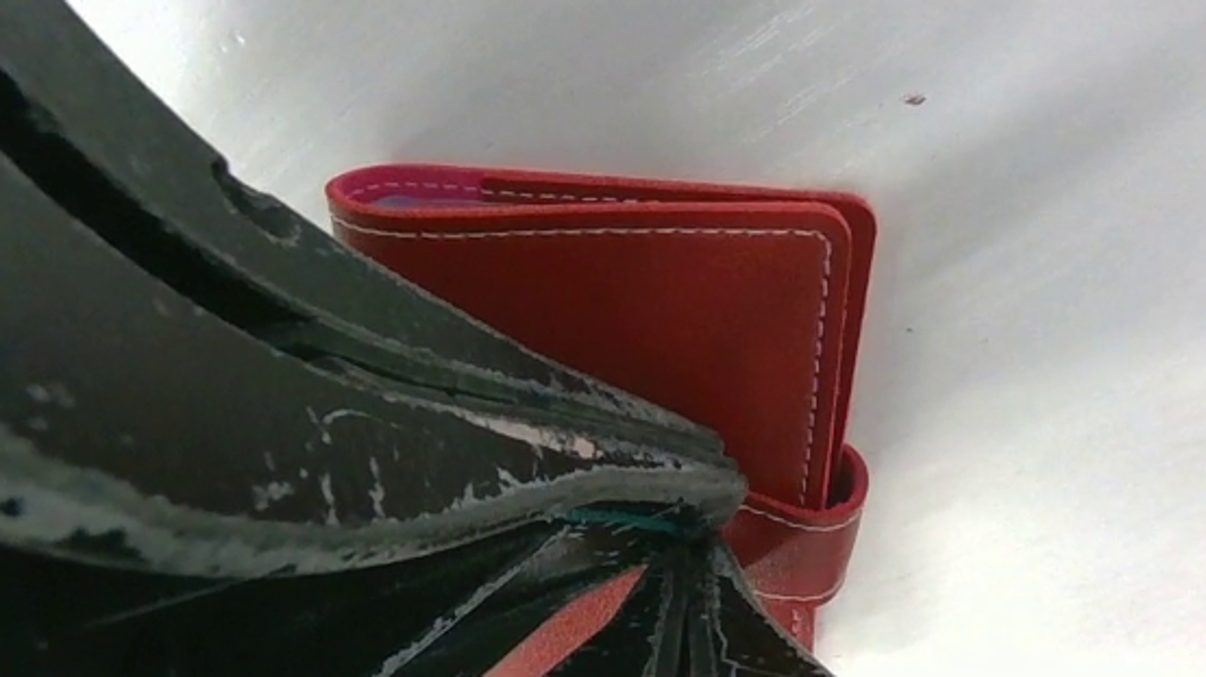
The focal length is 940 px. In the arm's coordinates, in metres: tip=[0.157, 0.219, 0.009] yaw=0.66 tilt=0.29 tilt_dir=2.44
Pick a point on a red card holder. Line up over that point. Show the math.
Red card holder: pixel (682, 286)
Where the gripper would land: (682, 486)
Gap right in the image ~ 0.000 m
Gap up in the image ~ 0.043 m
Image right, in the arm's axes = (cos(yaw), sin(yaw)) = (cos(0.66), sin(0.66)) = (0.790, 0.613)
Image up, in the arm's axes = (-sin(yaw), cos(yaw)) = (-0.613, 0.790)
Move = gap right * image right + gap up * image up = 0.000 * (0.790, 0.613) + 0.043 * (-0.613, 0.790) = (-0.026, 0.034) m
Target = tip + move = (0.157, 0.219) + (-0.026, 0.034) = (0.131, 0.253) m
Length of the move = sqrt((-0.026)**2 + 0.034**2) = 0.043 m
Lined up already (within 0.02 m)? 0.043 >= 0.02, so no
